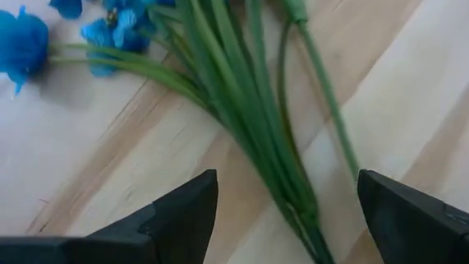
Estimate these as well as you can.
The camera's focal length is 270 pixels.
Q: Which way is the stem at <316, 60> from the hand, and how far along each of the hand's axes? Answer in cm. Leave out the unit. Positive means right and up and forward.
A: 1.5, 4.5, 3.8
